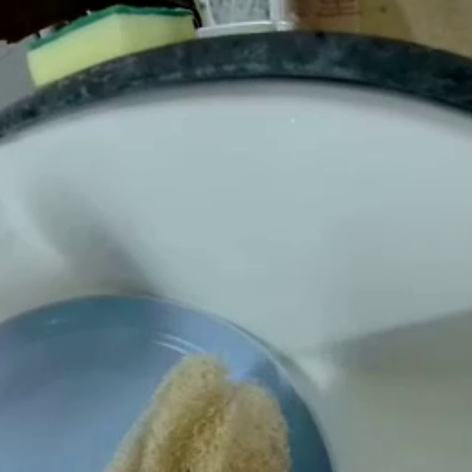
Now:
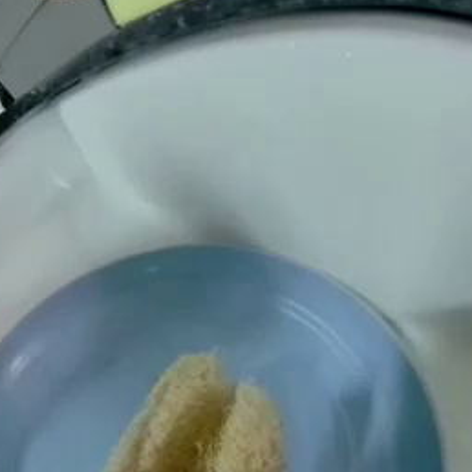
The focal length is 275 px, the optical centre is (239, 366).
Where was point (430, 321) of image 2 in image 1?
[324, 353]
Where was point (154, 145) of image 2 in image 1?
[64, 200]
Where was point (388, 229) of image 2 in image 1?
[266, 273]
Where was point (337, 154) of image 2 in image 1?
[214, 209]
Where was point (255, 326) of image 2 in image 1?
[157, 371]
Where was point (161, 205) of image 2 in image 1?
[70, 257]
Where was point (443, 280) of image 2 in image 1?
[322, 315]
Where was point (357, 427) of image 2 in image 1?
hidden
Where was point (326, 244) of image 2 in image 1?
[217, 290]
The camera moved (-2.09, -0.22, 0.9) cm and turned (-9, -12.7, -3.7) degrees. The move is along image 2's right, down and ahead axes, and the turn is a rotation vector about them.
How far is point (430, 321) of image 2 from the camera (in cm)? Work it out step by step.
Same point in image 1: (324, 353)
Lens distortion: too large to triangulate
Estimated depth: about 12.2 cm
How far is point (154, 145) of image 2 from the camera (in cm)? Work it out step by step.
Same point in image 1: (64, 200)
Lens distortion: too large to triangulate
Estimated depth: about 13.6 cm
